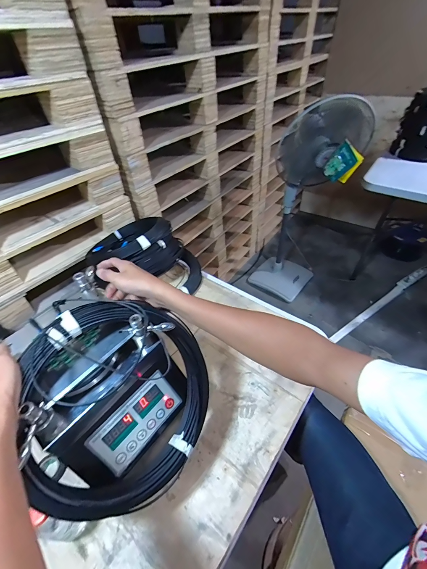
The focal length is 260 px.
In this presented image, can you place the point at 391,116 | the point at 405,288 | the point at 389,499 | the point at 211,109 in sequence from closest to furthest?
the point at 389,499, the point at 211,109, the point at 391,116, the point at 405,288

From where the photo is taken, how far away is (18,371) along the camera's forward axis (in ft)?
1.096

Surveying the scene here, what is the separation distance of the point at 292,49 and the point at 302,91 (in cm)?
23.1

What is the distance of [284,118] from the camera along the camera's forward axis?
1.676 m

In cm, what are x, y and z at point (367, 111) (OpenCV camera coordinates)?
(60.2, -68.0, 101.0)

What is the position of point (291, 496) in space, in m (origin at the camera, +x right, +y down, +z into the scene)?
(0.326, 0.888, 1.077)

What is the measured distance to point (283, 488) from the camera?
3.613 ft

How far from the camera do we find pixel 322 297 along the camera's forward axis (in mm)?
1861

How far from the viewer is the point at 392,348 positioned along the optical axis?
1559mm

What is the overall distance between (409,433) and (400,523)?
1.286 feet

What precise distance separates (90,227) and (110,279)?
684mm

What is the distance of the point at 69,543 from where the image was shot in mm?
454

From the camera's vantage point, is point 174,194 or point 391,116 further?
point 391,116

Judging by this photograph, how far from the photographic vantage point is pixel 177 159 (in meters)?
1.186

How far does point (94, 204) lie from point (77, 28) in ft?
1.500

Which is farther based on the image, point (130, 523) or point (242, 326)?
point (130, 523)

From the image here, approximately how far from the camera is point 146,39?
1.513m

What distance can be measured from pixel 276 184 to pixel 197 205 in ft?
2.758

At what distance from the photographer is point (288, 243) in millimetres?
1903

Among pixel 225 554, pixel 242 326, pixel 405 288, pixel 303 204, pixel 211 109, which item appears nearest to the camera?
pixel 242 326

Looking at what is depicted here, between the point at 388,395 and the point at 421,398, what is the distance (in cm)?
2.6

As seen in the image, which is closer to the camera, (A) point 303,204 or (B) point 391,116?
(B) point 391,116

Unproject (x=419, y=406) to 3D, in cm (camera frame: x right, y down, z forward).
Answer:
(19.0, 11.2, 23.8)
